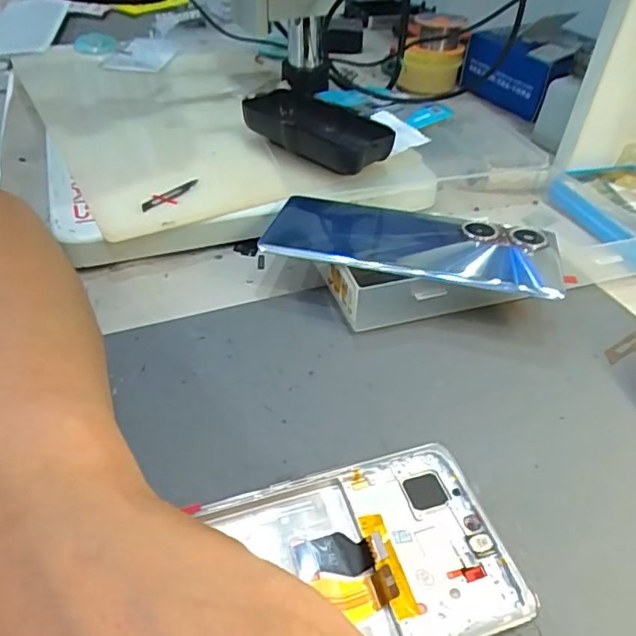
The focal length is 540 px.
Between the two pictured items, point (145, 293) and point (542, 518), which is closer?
point (542, 518)

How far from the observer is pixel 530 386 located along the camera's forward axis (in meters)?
0.260

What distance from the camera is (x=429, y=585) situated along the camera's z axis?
0.188m

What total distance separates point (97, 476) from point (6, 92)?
607 millimetres

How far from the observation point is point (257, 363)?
0.872 feet

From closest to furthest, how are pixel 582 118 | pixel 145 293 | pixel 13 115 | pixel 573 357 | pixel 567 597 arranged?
pixel 567 597 → pixel 573 357 → pixel 145 293 → pixel 582 118 → pixel 13 115

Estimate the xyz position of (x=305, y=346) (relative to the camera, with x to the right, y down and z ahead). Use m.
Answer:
(-0.006, 0.014, 0.273)

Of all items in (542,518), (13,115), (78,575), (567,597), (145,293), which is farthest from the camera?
(13,115)

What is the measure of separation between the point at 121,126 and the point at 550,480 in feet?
1.263

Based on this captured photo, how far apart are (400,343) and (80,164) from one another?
25.6 centimetres

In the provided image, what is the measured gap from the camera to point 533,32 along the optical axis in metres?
0.525

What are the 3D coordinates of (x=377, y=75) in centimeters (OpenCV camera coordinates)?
(6.5, -26.4, 58.7)

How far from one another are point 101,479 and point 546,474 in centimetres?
18.0

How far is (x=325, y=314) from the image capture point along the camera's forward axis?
0.965 ft

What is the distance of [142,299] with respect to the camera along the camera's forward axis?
304mm

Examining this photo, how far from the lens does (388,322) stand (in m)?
0.283

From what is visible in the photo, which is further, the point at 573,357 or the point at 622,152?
the point at 622,152

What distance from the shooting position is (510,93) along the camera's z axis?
20.97 inches

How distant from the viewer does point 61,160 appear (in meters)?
0.387

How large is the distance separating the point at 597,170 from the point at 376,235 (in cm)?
20.9

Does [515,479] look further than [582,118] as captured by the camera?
No

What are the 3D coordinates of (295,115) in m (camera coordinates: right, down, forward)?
(-0.016, -0.151, 0.402)

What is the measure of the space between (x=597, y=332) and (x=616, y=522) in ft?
0.380
